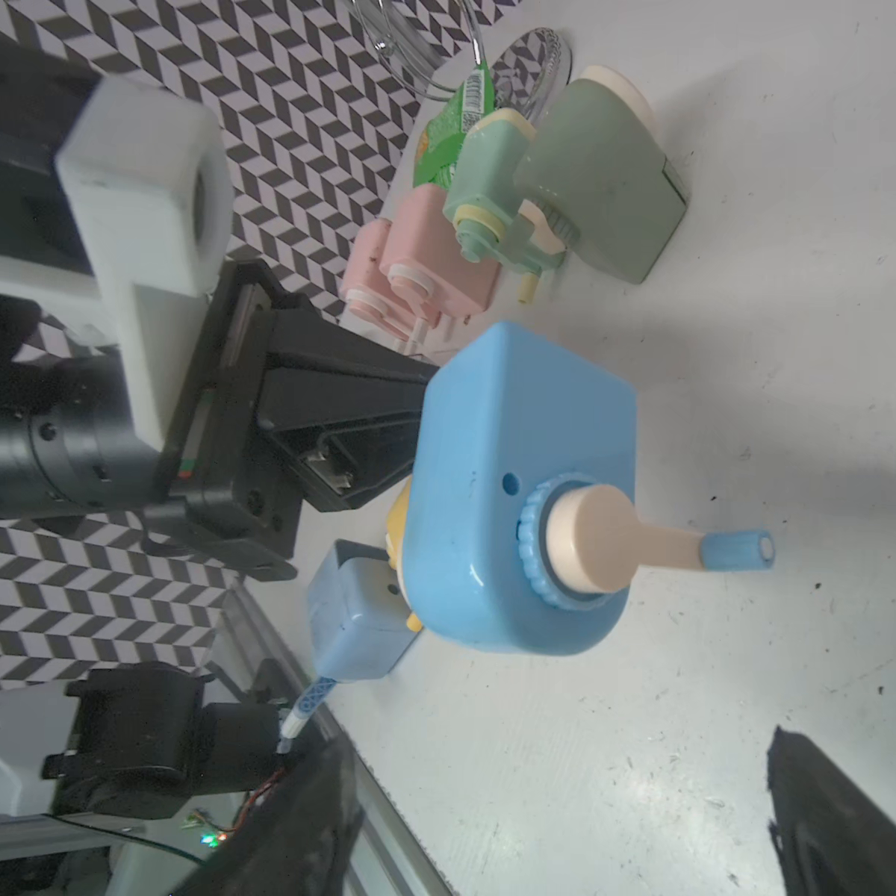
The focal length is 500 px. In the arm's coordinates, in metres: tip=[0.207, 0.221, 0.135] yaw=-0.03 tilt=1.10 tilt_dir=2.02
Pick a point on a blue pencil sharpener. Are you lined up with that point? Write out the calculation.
Blue pencil sharpener: pixel (520, 496)
Spot straight below the gripper: (772, 736)
Offset right in the picture ≈ -0.010 m
Offset up in the picture ≈ 0.052 m
Picture right, in the arm's axes = (cos(yaw), sin(yaw)) = (cos(-0.03), sin(-0.03)) = (1.000, -0.030)
Picture up, in the arm's axes = (-sin(yaw), cos(yaw)) = (0.030, 1.000)
Move = offset right * picture right + offset up * picture up = -0.010 * (1.000, -0.030) + 0.052 * (0.030, 1.000) = (-0.008, 0.052) m
Goal = tip + move = (0.207, 0.221) + (-0.008, 0.052) = (0.199, 0.273) m
Distance to move = sqrt((-0.008)^2 + 0.052^2) = 0.053 m
Lined up (within 0.02 m)? 0.053 >= 0.02, so no
